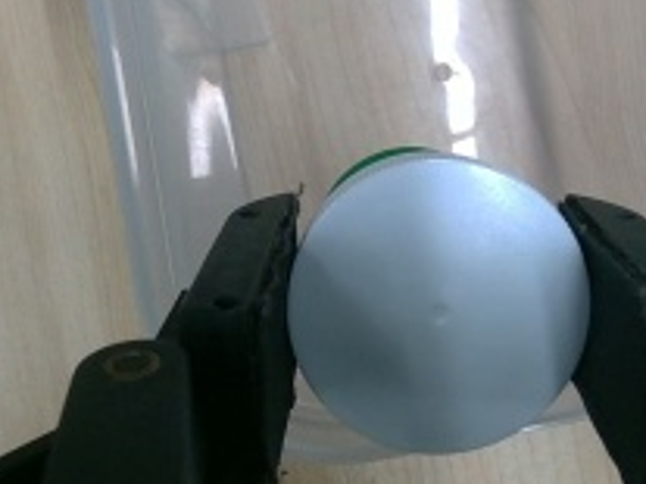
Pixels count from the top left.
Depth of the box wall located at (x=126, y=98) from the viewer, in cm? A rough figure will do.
22
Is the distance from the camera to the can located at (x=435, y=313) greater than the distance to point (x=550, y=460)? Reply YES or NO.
NO
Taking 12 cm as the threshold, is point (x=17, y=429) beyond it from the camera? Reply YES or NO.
YES
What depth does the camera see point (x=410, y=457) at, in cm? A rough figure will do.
22
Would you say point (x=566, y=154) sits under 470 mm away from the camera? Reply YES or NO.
YES
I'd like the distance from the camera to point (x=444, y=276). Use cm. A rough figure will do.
9
